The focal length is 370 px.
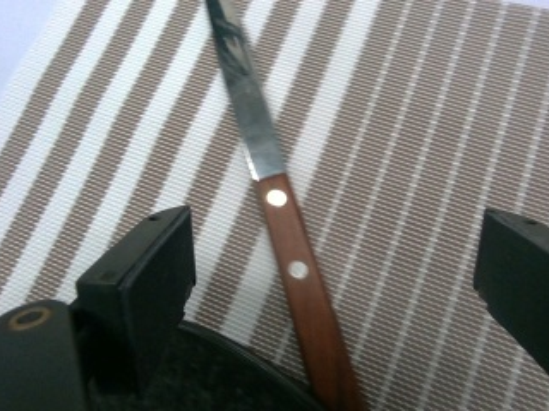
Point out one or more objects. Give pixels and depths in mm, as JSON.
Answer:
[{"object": "brown-and-white striped placemat", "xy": [467, 120], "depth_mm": 144}, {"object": "knife", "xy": [301, 273], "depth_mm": 138}]

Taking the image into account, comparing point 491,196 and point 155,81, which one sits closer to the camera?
point 491,196

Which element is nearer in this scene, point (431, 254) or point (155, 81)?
point (431, 254)

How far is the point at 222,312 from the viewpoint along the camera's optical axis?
0.142 meters

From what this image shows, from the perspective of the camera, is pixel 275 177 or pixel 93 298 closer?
pixel 93 298

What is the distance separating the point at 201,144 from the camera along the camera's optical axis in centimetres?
16.0

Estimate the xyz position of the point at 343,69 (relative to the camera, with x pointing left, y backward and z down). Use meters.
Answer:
(-0.030, -0.158, -0.059)

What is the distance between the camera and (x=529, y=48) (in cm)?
14.8

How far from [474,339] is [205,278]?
0.101 metres

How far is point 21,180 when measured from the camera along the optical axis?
169 millimetres

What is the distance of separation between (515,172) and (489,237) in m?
0.070

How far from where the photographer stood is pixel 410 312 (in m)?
0.132

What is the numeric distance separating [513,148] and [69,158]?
18.5 cm

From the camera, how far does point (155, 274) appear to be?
0.254 ft

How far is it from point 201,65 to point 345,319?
0.409 feet

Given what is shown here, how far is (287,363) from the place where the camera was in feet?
0.441

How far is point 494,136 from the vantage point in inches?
5.57

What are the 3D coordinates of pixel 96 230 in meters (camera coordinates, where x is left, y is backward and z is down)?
(0.073, -0.158, 0.010)
